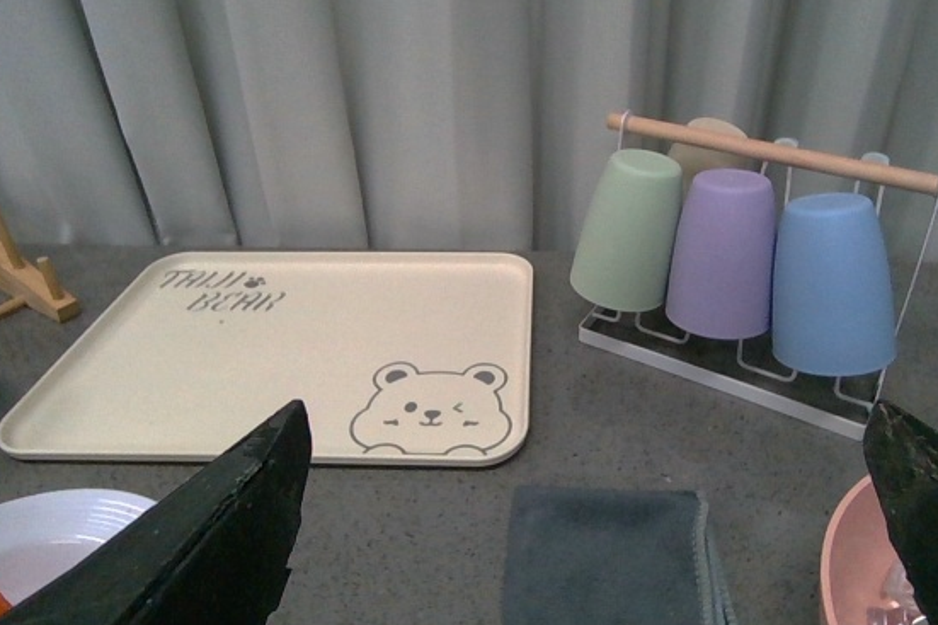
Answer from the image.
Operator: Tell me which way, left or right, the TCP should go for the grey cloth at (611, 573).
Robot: Right
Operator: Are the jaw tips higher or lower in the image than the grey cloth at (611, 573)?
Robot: Higher
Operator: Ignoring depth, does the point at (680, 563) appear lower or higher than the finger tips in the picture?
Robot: Lower
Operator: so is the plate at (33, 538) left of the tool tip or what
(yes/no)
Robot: Yes
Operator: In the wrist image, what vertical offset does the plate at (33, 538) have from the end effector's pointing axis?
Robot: 26 centimetres down
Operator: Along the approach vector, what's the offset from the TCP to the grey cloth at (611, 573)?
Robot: 16 centimetres
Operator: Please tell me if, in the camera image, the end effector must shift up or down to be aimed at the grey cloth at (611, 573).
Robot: Down
